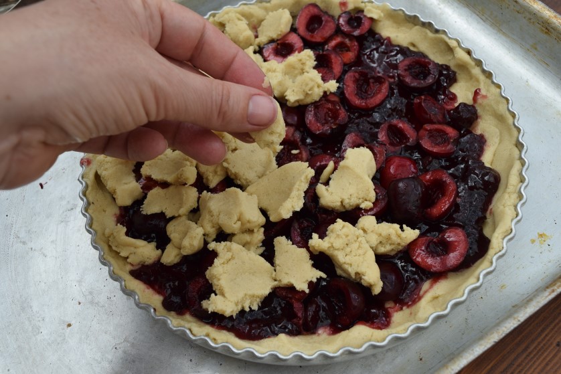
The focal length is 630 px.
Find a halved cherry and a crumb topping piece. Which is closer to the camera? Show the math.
Halved cherry: pixel (440, 250), depth: about 29.9 cm
Crumb topping piece: pixel (294, 77), depth: about 35.2 cm
Compare the depths: 29.9 < 35.2
Closer: halved cherry
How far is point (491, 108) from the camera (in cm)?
34.0
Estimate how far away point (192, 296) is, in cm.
29.5
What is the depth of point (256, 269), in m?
0.29
